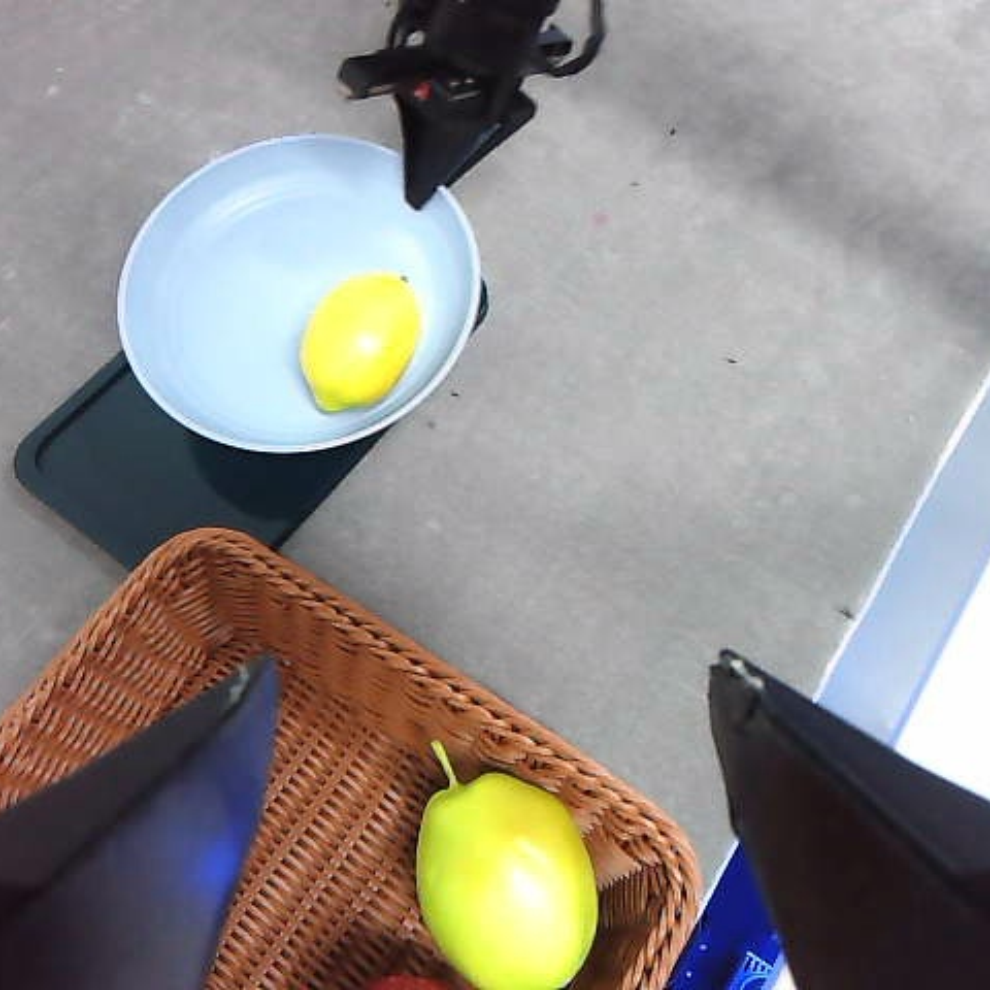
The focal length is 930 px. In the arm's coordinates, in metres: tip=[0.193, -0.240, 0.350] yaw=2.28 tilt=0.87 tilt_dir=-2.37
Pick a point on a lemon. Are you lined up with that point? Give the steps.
Lemon: at (361, 341)
Going straight down, the gripper lands at: (550, 900)
Error right in the image ~ -0.094 m
Error up in the image ~ 0.289 m
Image right, in the arm's axes = (cos(yaw), sin(yaw)) = (cos(2.28), sin(2.28)) = (-0.651, 0.759)
Image up, in the arm's axes = (-sin(yaw), cos(yaw)) = (-0.759, -0.651)
Move = error right * image right + error up * image up = -0.094 * (-0.651, 0.759) + 0.289 * (-0.759, -0.651) = (-0.158, -0.259) m
Goal = tip + move = (0.193, -0.240) + (-0.158, -0.259) = (0.035, -0.499) m
Distance to move = sqrt((-0.158)**2 + (-0.259)**2) = 0.303 m
Lined up (within 0.02 m)? 0.303 >= 0.02, so no
